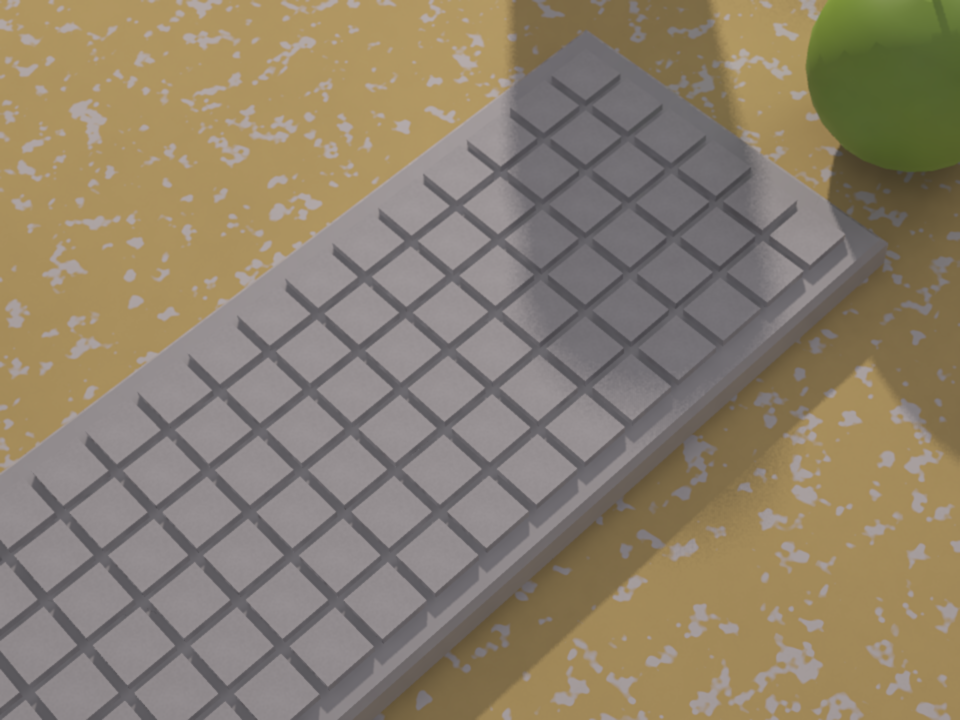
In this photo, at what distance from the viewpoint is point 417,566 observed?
0.456 meters

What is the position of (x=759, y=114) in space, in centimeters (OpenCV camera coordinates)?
(9.3, -8.2, 55.6)

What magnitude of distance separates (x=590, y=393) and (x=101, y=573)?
0.483 feet

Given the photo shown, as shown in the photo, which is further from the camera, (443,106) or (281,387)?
(443,106)

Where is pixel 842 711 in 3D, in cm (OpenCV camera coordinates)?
(9.6, 9.3, 44.2)

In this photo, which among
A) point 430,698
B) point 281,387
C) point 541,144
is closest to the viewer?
point 430,698

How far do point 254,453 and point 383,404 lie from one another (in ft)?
0.131

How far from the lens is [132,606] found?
459 mm

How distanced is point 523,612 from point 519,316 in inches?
3.53

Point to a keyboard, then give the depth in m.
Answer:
[410, 410], 0.483 m

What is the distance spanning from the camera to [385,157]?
1.830 ft

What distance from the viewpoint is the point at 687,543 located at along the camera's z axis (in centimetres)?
47.2

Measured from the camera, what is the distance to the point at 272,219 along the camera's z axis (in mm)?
547

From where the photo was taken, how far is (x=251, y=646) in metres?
0.447

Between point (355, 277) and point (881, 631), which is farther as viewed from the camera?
point (355, 277)

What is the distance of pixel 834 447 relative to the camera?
486mm

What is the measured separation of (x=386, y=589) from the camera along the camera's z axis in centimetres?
45.3

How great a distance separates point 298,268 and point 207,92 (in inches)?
3.93
